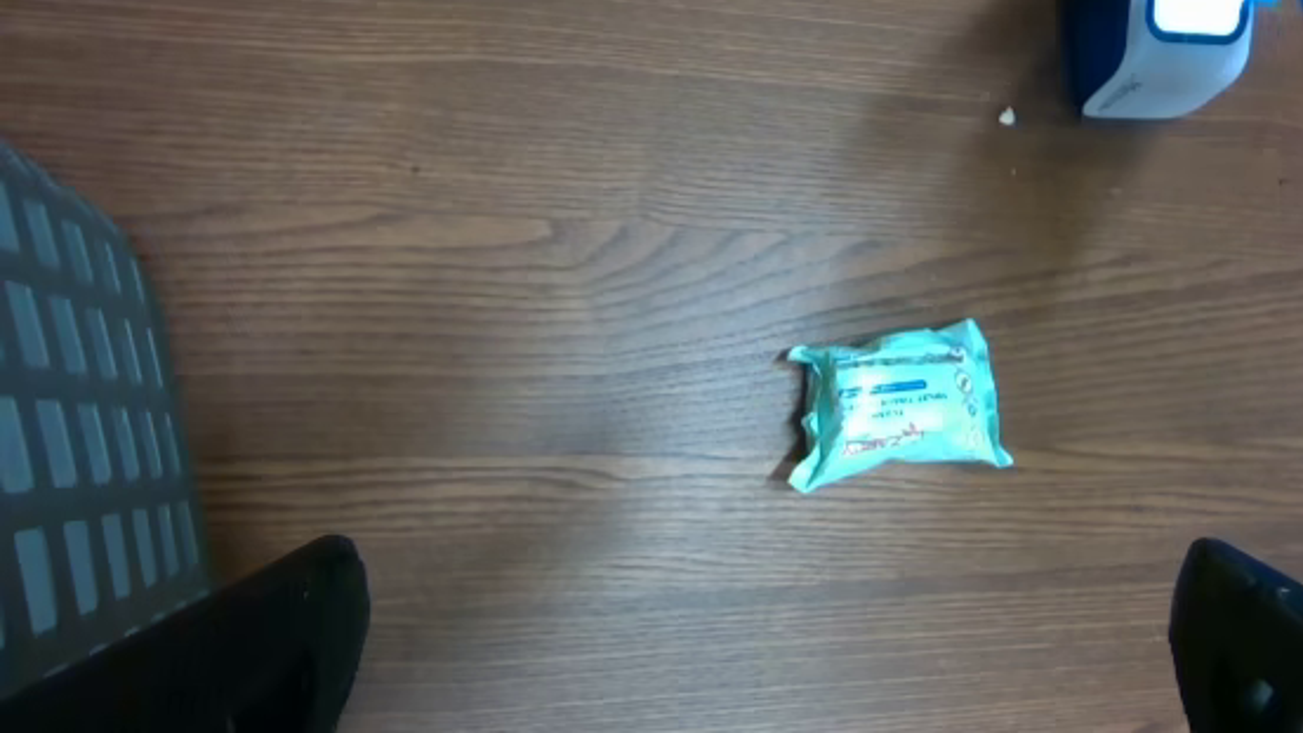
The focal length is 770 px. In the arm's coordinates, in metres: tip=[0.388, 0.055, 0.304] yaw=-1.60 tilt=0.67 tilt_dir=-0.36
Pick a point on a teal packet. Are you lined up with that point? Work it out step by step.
Teal packet: pixel (903, 406)
Spot straight below the gripper: (603, 476)
Error right in the picture ≈ 0.146 m
Error up in the picture ≈ 0.036 m
Picture right, in the arm's axes = (cos(yaw), sin(yaw)) = (cos(-1.60), sin(-1.60)) = (-0.029, -1.000)
Picture up, in the arm's axes = (-sin(yaw), cos(yaw)) = (1.000, -0.029)
Move = error right × picture right + error up × picture up = 0.146 × (-0.029, -1.000) + 0.036 × (1.000, -0.029) = (0.032, -0.147) m
Target = tip + move = (0.388, 0.055) + (0.032, -0.147) = (0.420, -0.092) m
Distance to move = √(0.032² + (-0.147)²) = 0.150 m
Lined up (within 0.02 m)? 0.150 ≥ 0.02, so no
